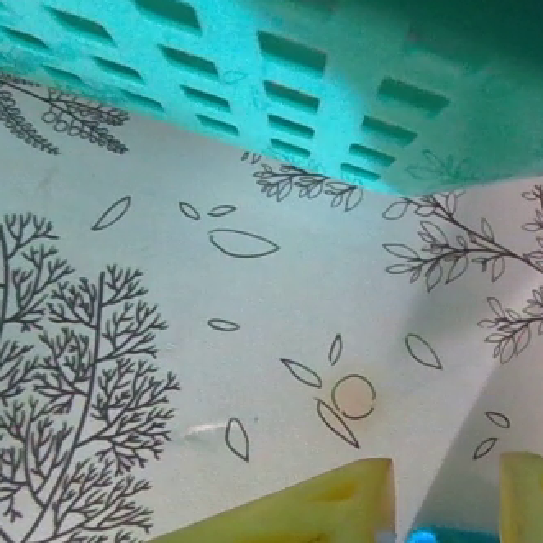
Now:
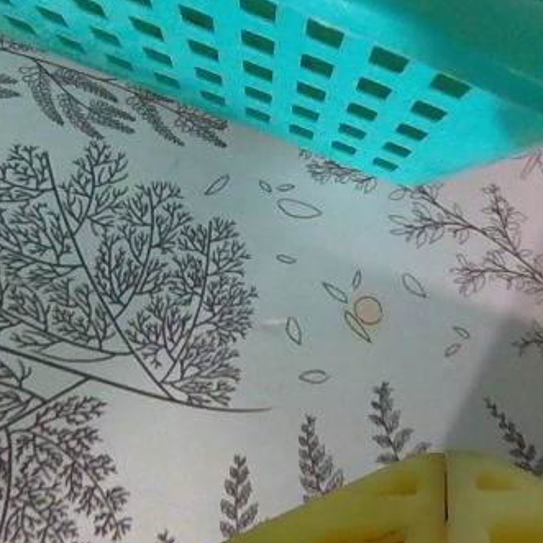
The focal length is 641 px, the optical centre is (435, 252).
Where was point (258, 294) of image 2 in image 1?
[180, 385]
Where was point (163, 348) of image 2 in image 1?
[24, 487]
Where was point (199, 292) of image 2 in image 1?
[84, 390]
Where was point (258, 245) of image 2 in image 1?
[179, 305]
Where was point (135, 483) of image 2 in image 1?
out of view
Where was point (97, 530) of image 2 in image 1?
out of view
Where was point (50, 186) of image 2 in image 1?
out of view
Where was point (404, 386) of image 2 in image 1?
[412, 513]
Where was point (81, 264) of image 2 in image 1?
out of view
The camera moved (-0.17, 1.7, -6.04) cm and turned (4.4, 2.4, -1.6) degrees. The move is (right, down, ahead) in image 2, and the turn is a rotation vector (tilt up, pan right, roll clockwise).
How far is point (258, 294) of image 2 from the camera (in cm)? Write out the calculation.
In image 1: (180, 385)
Lens distortion: small
Corrected for the turn = (180, 385) rotated by (-4.4, -2.4, 1.6) degrees = (139, 432)
Disparity in y = 432 - 294 = 138 px
Pixels from centre = 432 - 252 = 180 px
Depth = (focal length · move down - pixels from centre · move ahead) / disparity = (641 · 1.7 - 180 · (-6.04)) / 138 = (1089.7 - (-1087.2)) / 138 = 2176.9 / 138 = 15.8 cm
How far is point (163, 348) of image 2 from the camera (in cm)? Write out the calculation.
In image 1: (24, 487)
Lens distortion: too large to triangulate
Estimated depth ≈ 14.7 cm
